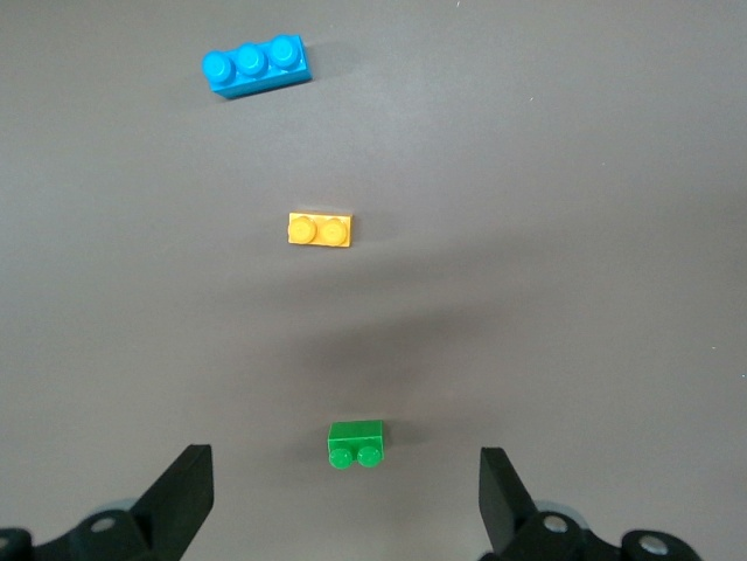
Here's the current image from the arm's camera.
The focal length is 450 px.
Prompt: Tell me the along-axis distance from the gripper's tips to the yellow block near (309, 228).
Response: Approximately 30.1 centimetres.

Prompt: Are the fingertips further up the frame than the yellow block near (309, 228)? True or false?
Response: False.

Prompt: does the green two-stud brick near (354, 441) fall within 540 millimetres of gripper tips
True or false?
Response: True.

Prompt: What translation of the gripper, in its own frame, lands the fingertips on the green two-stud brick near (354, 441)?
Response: Left: 1.6 centimetres; down: 14.6 centimetres; forward: 34.0 centimetres.

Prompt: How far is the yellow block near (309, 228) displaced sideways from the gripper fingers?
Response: Left: 5.8 centimetres.

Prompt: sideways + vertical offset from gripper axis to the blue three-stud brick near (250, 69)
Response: Left: 10.6 centimetres; up: 23.7 centimetres.

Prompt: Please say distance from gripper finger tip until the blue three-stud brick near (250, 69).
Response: Approximately 37.4 centimetres.

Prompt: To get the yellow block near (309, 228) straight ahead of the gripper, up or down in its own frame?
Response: Up.

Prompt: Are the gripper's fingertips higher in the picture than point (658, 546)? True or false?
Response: True.

